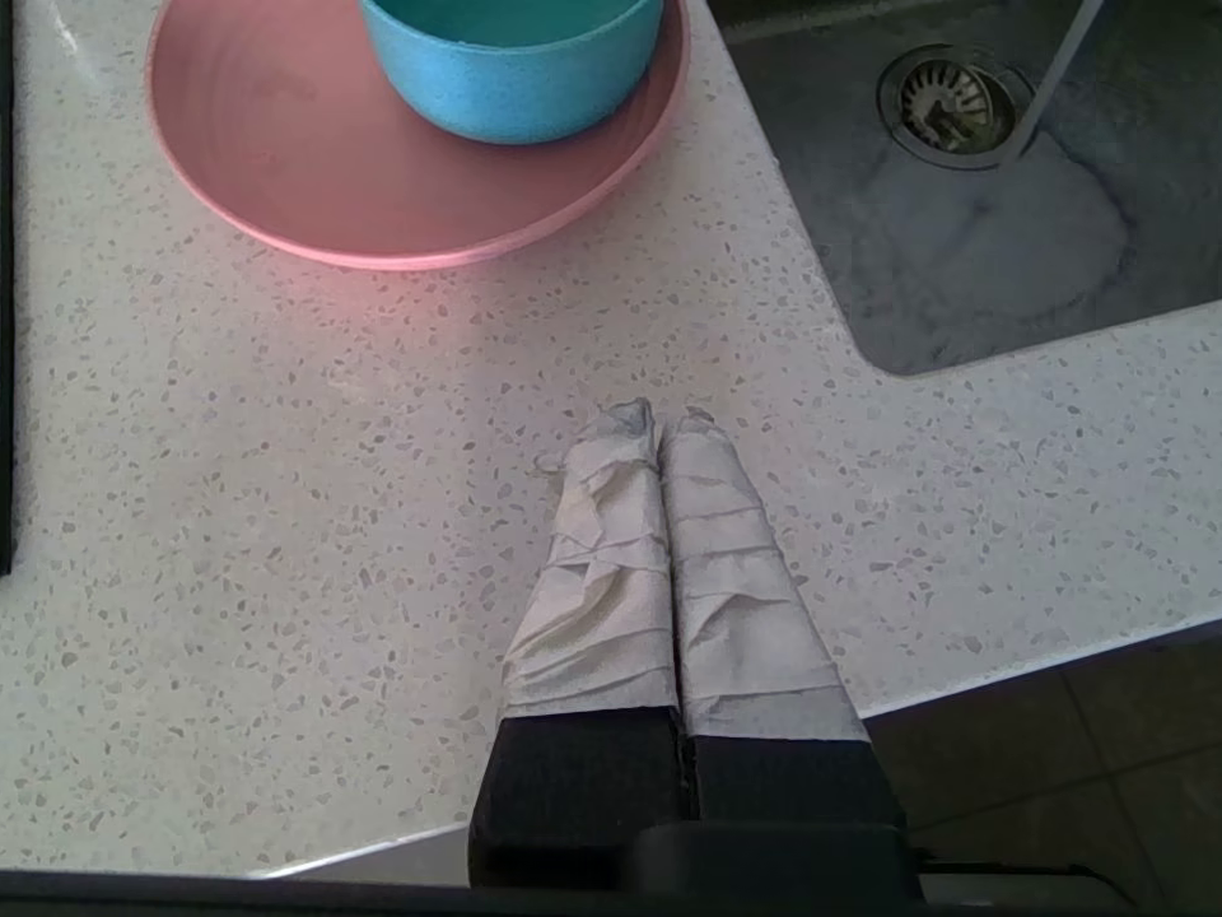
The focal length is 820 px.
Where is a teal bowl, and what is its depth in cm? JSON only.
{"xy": [512, 71], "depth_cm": 26.6}
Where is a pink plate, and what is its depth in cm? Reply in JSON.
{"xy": [303, 150], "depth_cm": 31.3}
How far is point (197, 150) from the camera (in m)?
0.296
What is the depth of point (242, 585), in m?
0.267
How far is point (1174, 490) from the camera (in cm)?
26.4
